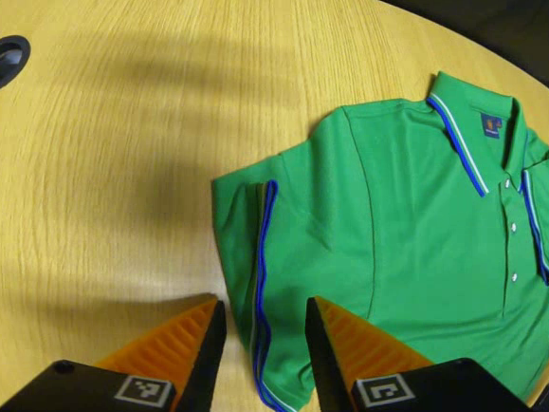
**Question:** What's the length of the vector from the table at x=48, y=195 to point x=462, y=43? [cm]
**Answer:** 42.4 cm

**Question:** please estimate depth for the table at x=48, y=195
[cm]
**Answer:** 12.2 cm

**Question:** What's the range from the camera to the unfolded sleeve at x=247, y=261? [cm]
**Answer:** 14.5 cm

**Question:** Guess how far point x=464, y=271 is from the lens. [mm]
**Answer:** 187 mm

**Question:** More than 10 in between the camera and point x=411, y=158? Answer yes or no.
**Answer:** No

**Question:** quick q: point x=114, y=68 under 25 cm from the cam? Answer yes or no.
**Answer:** Yes

